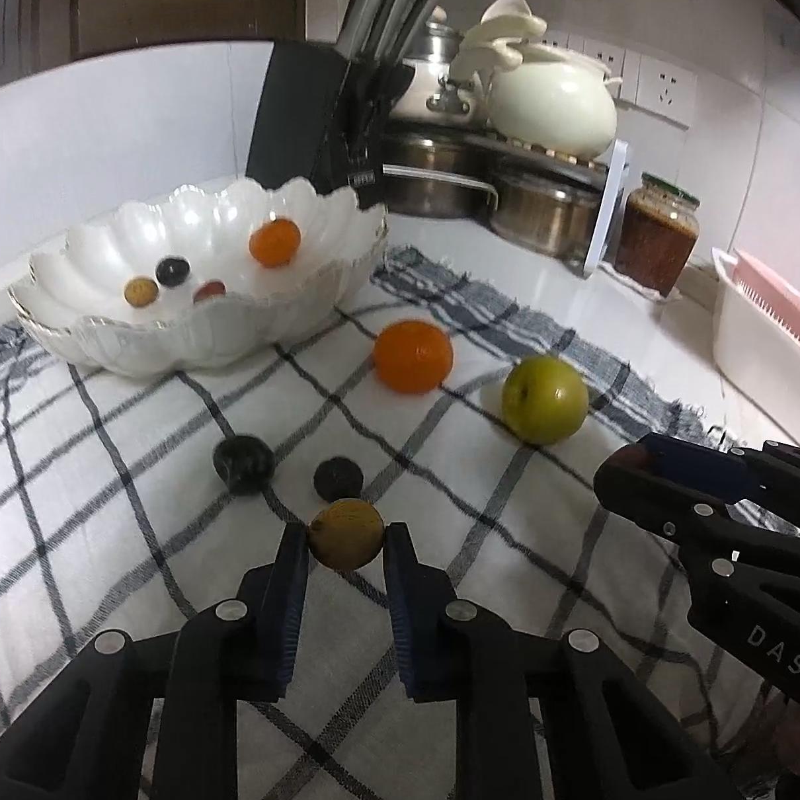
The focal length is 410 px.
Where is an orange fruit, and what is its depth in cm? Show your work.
Location: (410, 352)
Edges: (373, 356), (453, 356)
Span in pixels = 453 − 373 = 80 px
Real span ≈ 4.6 cm
Distance from the camera = focal length × real span / span in pixels = 410 × 4.6 / 80 = 23.6 cm
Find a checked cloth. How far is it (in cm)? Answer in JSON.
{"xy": [32, 505], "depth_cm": 17.0}
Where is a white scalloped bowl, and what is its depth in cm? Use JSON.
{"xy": [72, 308], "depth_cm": 26.1}
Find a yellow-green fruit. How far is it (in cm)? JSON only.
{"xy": [546, 395], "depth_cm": 18.3}
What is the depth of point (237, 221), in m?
0.35
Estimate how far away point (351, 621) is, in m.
0.14
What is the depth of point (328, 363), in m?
0.25
